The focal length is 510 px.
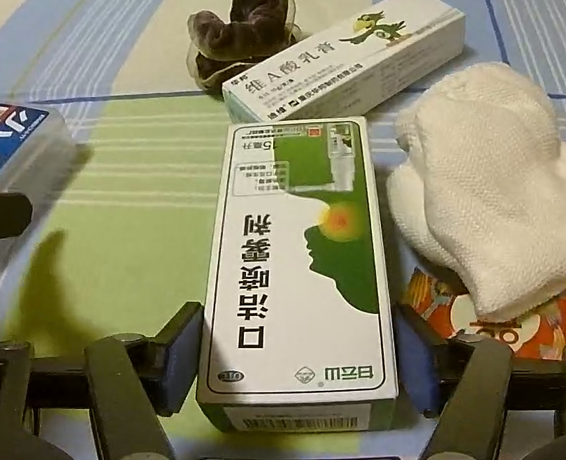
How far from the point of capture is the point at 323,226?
0.173 meters

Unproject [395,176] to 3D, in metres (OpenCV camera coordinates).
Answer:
(0.042, -0.019, 0.190)

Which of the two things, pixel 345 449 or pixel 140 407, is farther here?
pixel 345 449

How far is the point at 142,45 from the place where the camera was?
0.306 m

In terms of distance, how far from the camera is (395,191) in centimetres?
18.7

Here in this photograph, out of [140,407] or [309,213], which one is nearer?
[140,407]

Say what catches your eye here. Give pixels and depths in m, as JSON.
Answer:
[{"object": "orange packet", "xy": [529, 324], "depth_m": 0.157}, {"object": "white knit sock", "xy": [500, 187], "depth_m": 0.160}, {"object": "long white ointment box", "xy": [347, 59], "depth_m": 0.232}, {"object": "green-and-white spray box", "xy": [298, 257], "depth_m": 0.167}, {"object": "dark scrunchie", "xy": [243, 33], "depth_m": 0.245}, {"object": "checked tablecloth", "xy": [131, 195], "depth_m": 0.234}]

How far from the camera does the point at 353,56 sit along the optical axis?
23.3 cm

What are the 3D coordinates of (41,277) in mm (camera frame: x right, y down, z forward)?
(-105, 22, 212)

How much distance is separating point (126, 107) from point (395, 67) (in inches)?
5.69

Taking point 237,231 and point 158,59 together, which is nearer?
point 237,231

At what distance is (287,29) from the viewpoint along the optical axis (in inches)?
10.07

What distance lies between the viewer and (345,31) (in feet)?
0.801

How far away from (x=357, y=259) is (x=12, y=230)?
5.40 inches

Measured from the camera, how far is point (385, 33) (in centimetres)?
24.0

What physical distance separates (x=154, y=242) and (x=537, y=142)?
156 mm

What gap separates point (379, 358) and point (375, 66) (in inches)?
5.54

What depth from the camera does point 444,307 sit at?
16.4cm
